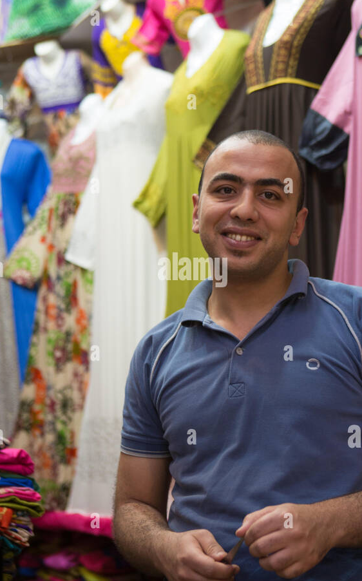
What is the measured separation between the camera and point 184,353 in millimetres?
1475

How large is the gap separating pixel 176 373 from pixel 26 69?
8.60 ft

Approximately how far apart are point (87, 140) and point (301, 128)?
123 cm

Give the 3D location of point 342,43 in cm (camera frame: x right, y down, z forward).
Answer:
(44, -68, 238)

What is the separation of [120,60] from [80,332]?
1037mm

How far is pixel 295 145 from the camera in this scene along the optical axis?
2340 mm

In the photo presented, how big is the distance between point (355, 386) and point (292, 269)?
0.27 meters

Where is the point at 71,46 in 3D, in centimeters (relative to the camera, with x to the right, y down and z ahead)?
(-49, -109, 387)

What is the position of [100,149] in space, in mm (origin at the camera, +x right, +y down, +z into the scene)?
(-297, -517, 3186)

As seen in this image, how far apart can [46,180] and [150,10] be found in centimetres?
91

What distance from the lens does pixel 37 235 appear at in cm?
344

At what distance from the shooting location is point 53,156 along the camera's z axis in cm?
387

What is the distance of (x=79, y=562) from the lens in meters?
2.91

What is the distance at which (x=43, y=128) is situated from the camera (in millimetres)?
4273

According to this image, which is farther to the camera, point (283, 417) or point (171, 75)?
point (171, 75)

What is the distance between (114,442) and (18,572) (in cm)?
57

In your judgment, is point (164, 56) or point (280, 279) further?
point (164, 56)

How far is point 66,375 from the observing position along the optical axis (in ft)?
10.7

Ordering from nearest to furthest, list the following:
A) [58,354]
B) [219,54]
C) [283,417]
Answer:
1. [283,417]
2. [219,54]
3. [58,354]

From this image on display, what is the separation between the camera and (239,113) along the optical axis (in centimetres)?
254

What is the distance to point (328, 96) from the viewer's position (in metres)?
2.24

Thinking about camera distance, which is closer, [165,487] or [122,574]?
[165,487]

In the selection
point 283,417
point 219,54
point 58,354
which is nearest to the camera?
point 283,417
